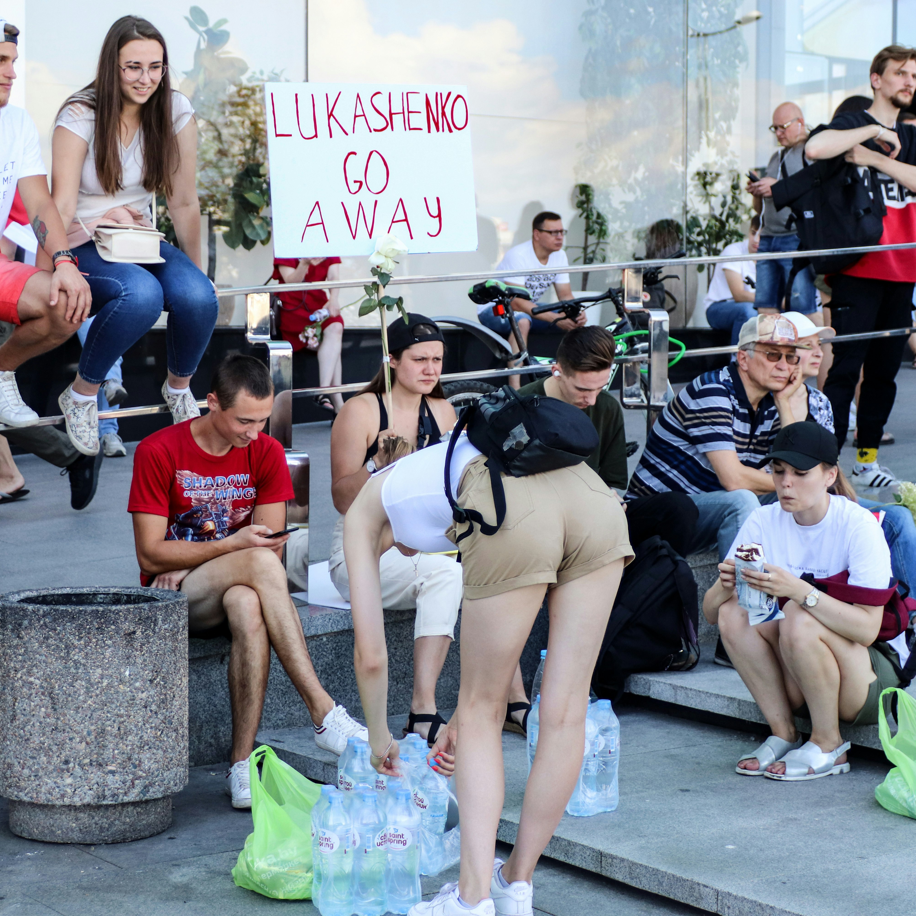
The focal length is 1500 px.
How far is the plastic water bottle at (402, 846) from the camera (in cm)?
390.0
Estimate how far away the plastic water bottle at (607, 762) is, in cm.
439.5
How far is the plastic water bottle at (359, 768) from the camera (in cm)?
400.0
